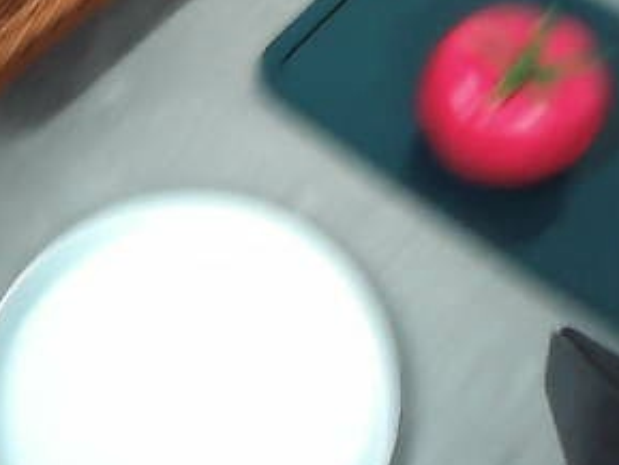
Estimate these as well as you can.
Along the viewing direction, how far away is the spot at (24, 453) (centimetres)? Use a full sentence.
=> From where the picture was taken, the spot at (24, 453) is about 42.5 cm away.
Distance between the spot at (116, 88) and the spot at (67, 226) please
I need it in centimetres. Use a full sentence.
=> The 3D distance between the spot at (116, 88) and the spot at (67, 226) comes to 8.4 cm.
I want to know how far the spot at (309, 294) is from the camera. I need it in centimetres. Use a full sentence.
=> Relative to the camera, the spot at (309, 294) sits at a depth of 45.5 cm.
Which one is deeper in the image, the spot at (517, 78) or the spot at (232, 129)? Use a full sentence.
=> In this photo, of the spot at (232, 129) and the spot at (517, 78), the more distant one is the spot at (232, 129).
